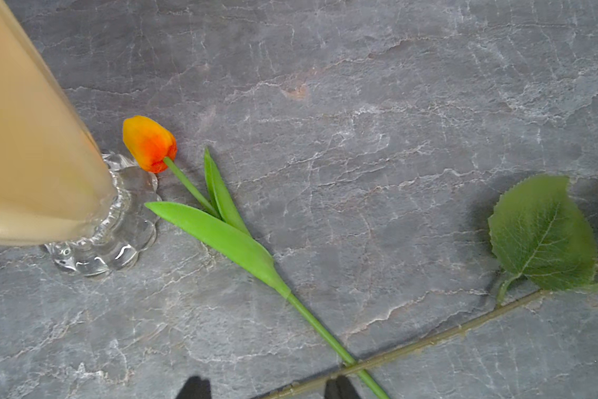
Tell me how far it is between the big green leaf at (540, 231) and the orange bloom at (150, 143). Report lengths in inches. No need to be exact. About 11 in
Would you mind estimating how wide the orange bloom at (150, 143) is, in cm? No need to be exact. About 4 cm
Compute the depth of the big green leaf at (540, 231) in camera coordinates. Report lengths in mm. About 242 mm
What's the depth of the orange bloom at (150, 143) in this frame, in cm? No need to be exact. About 25 cm
